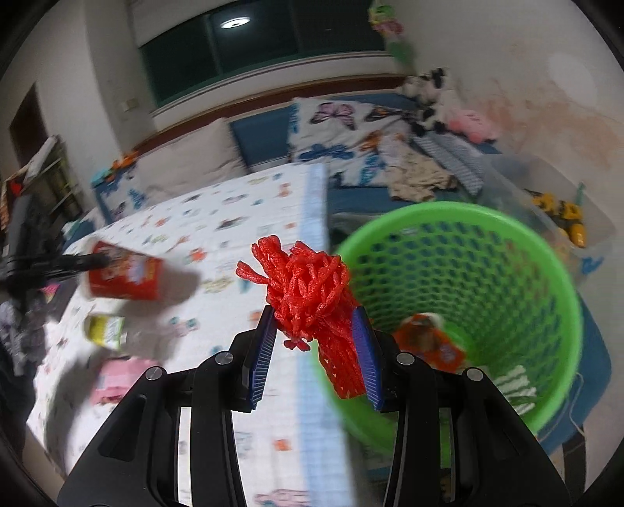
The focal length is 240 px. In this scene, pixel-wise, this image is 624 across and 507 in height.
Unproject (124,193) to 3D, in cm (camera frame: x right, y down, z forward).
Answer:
(-116.4, -35.9, 110.1)

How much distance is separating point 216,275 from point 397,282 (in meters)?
0.250

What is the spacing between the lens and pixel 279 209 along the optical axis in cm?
39.7

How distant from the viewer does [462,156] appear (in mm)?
752

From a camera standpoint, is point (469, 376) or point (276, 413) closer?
point (469, 376)

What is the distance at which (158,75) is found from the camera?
1360 mm

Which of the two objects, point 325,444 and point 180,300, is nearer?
point 325,444

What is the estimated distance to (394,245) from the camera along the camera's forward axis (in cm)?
28.1

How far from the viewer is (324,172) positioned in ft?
1.551

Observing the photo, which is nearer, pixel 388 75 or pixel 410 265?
pixel 410 265

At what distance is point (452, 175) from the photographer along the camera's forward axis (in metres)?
0.809

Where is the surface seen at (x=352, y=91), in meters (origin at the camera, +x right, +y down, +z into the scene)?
(0.235, -0.985, 1.222)

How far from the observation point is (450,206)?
0.824 feet

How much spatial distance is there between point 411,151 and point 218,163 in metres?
0.916

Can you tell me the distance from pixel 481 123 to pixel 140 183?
5.722 feet

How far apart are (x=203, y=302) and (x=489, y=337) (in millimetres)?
413

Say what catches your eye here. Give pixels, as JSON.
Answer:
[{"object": "green basket", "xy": [561, 296]}]

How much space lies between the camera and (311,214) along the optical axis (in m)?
0.365
